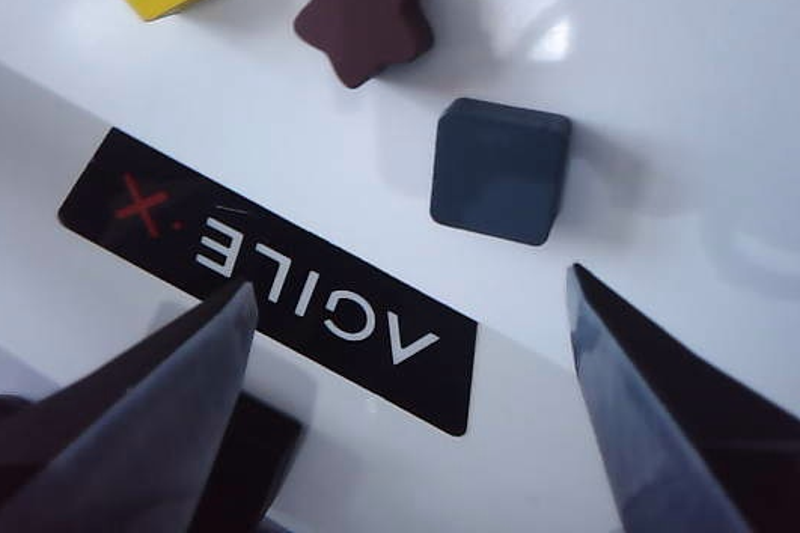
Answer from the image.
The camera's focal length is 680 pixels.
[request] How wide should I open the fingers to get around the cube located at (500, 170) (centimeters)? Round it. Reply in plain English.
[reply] About 3 centimetres.
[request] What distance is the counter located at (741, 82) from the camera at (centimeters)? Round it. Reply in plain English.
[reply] Estimated at 15 centimetres.
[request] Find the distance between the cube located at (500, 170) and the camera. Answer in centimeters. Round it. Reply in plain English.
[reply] The depth is 16 centimetres.
